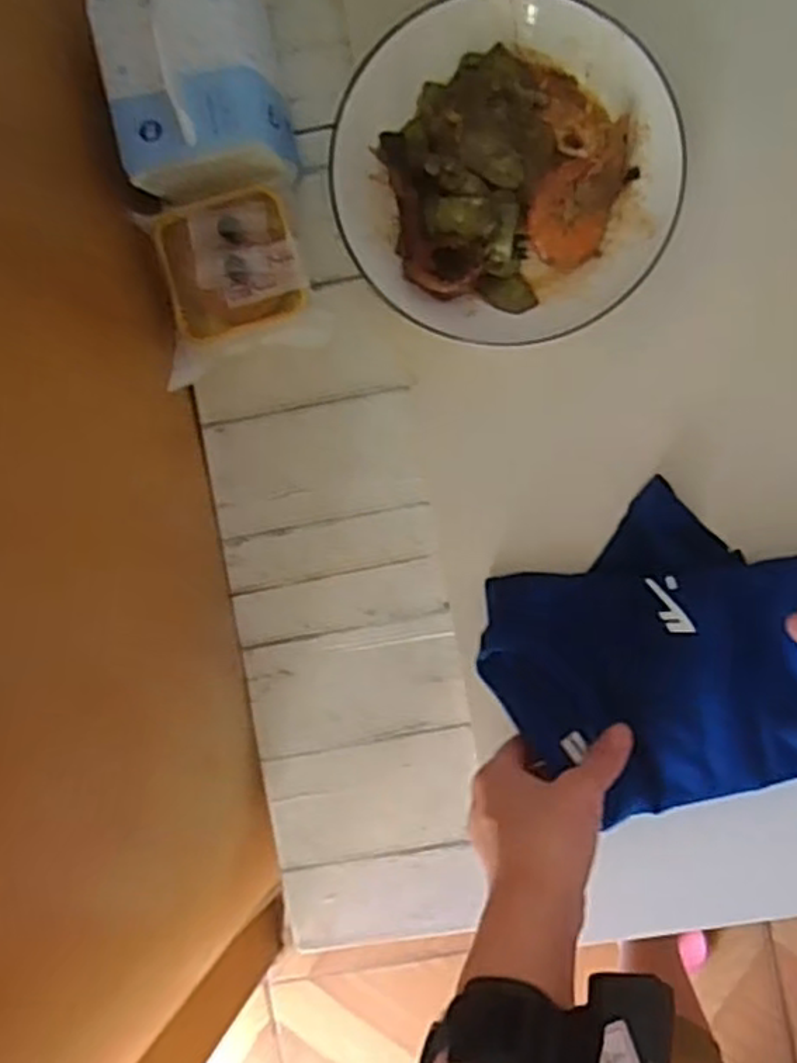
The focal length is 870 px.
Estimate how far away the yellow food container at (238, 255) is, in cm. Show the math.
Endpoints: (211, 197), (248, 329)
True size ~ 8.5 cm
Size in pixels = sqrt((248 - 211)**2 + (329 - 197)**2) = 137 px
Distance from the camera = focal length * true size / size in pixels = 870 * 8.5 / 137 = 54.0 cm
